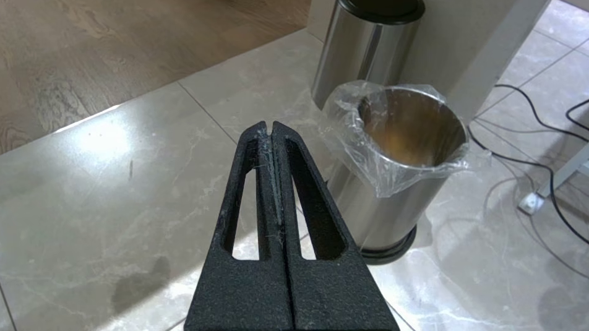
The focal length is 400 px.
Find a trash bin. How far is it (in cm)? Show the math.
Pixel: (378, 10)
Endpoints: (326, 36), (404, 58)
Size in pixels = sqrt((404 - 326)^2 + (58 - 36)^2) = 81 px
Physical size ≈ 19.5 cm
Distance from the camera = focal length * physical size / size in pixels = 400 * 19.5 / 81 = 96.3 cm
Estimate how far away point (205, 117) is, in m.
1.12
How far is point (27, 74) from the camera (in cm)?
122.6
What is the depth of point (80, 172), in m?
0.97
